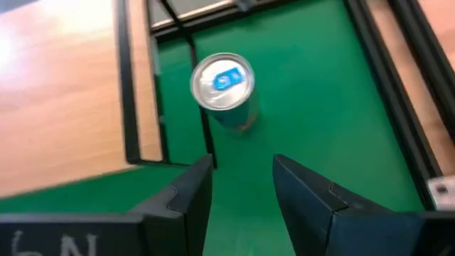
<question>The black rail at (387, 78): how far in front of the fingers, along the direction the hand points?</question>
<answer>19.5cm</answer>
<question>For the next grasp on the black rail at (387, 78), shift left or shift right?</question>
<answer>right</answer>
